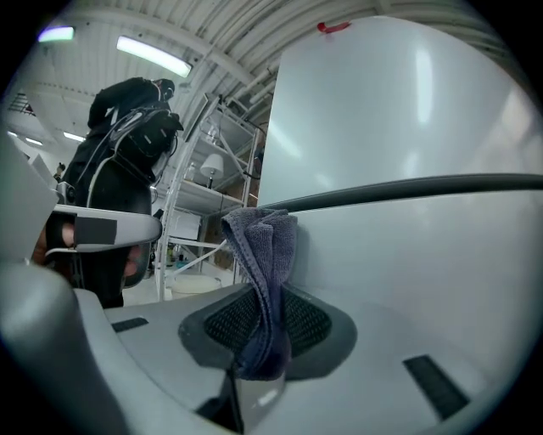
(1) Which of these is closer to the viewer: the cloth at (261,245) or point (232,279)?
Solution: cloth at (261,245)
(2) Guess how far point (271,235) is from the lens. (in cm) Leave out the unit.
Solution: 10.3
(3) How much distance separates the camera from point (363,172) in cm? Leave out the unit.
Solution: 8.7
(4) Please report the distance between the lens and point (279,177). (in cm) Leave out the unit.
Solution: 15.3
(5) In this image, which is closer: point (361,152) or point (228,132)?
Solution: point (361,152)
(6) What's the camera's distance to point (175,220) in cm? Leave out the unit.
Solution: 100.4
